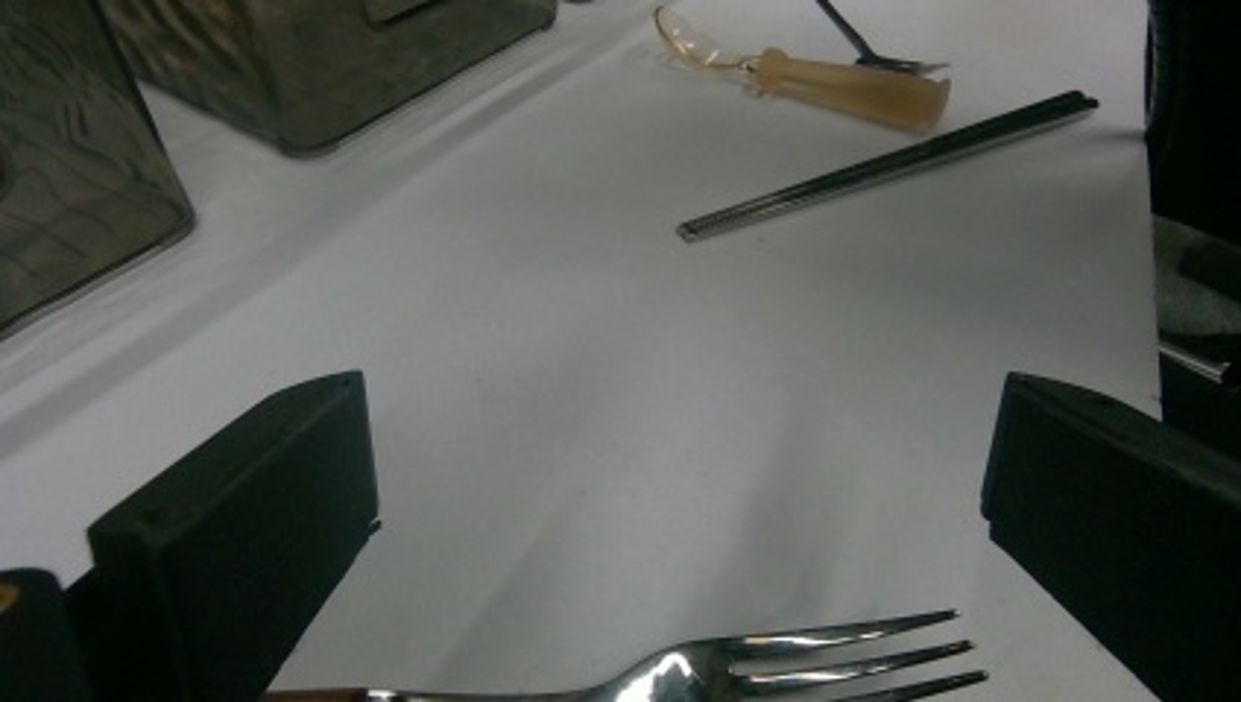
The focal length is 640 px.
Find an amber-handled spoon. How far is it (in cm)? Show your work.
Position in the image: (891, 97)
Edge pixels: (662, 36), (939, 108)
Apparent size = √((939 − 662)² + (108 − 36)²) = 286 px
Physical size ≈ 12.4 cm
Depth = focal length × physical size / apparent size = 640 × 12.4 / 286 = 27.7 cm
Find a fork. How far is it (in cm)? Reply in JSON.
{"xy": [686, 674], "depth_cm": 11.6}
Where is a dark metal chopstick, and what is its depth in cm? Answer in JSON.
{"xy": [1069, 106], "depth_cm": 28.6}
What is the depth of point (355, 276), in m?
0.174
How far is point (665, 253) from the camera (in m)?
0.195
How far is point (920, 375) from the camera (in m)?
0.174
